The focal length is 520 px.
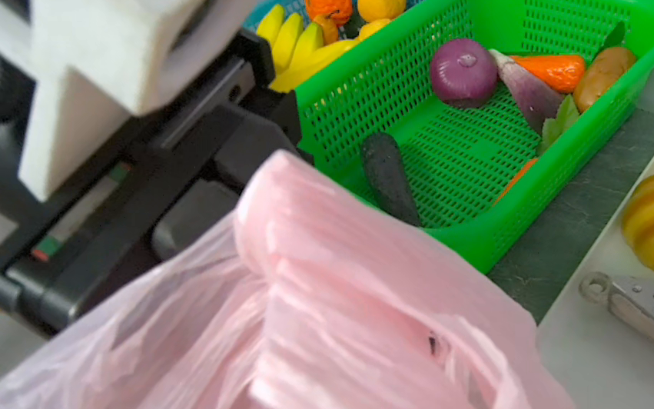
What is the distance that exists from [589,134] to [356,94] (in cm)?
24.9

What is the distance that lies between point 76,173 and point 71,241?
20 mm

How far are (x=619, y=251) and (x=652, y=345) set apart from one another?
3.43 inches

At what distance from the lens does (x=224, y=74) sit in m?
0.179

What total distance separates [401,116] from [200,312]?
0.484 meters

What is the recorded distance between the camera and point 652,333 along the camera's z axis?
29.8 centimetres

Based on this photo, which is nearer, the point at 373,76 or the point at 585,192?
the point at 585,192

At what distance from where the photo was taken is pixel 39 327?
143mm

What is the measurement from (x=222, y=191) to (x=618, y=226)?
362 millimetres

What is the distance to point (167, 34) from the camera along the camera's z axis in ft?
0.294

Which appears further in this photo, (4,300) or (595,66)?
(595,66)

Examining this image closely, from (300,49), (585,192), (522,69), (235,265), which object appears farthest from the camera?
(300,49)

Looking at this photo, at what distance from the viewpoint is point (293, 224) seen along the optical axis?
8.8cm

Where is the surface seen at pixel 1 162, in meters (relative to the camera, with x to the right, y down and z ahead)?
(-0.089, -0.010, 0.175)

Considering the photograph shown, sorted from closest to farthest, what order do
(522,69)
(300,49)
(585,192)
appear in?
(585,192) → (522,69) → (300,49)

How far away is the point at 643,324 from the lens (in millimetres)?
303

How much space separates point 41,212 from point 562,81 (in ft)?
1.669

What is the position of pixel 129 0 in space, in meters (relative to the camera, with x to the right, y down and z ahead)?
(-0.026, -0.027, 0.084)

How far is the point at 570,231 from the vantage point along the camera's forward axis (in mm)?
415

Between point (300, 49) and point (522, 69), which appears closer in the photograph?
point (522, 69)

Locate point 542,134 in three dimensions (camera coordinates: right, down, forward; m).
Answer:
(0.205, -0.063, 0.464)

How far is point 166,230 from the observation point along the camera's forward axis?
144mm

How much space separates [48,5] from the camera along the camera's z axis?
93mm
